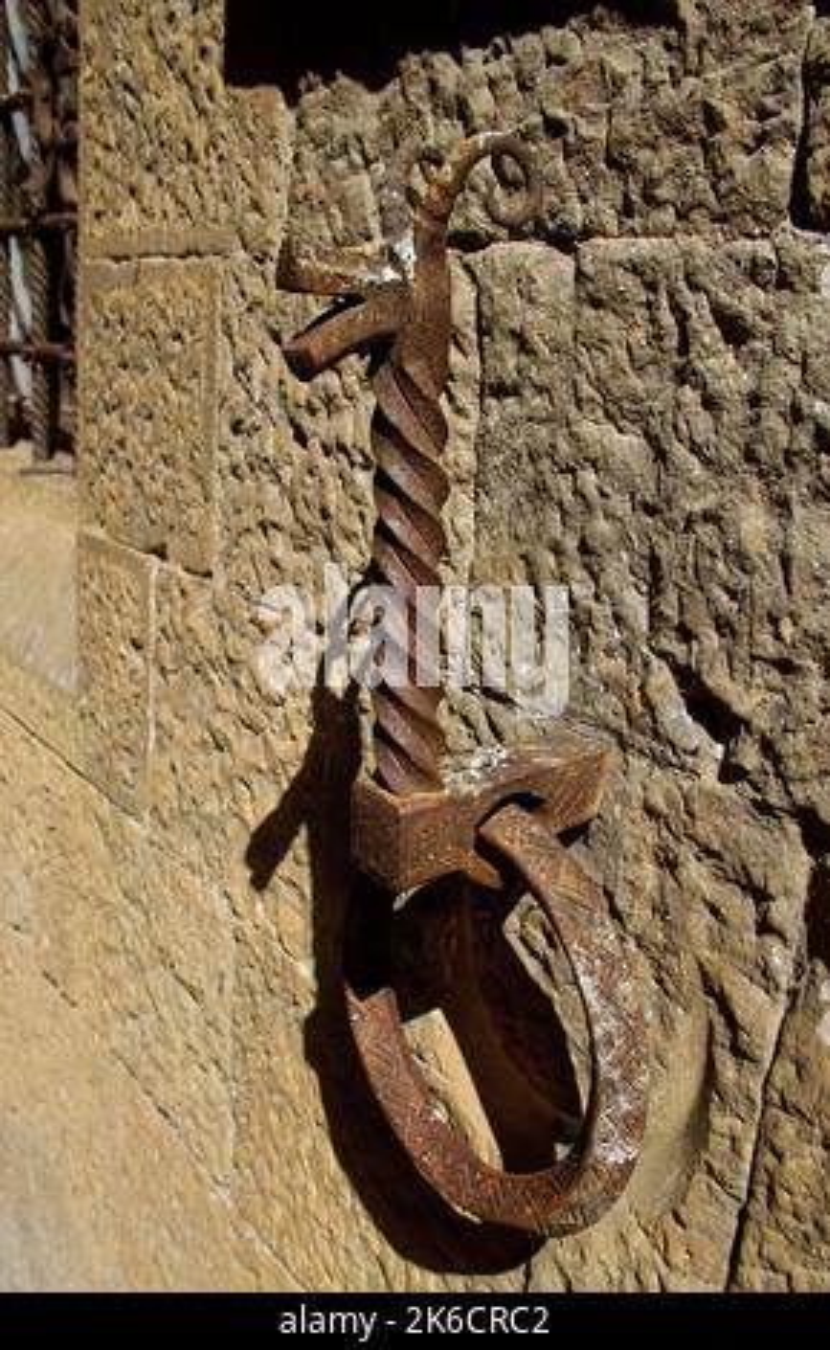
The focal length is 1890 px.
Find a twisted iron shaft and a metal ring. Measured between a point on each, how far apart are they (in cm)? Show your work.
Twisted iron shaft: pixel (406, 420), depth: about 79.6 cm
Metal ring: pixel (607, 1029), depth: about 78.4 cm
Difference in the image plane: about 26.8 cm
Depth difference = 79.6 - 78.4 = 1.2 cm
Distance = sqrt(difference in the image plane^2 + depth difference^2) = sqrt(26.8^2 + 1.2^2) = 26.8 cm
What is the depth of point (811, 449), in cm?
74.9
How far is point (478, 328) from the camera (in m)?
0.878
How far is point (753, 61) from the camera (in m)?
0.749
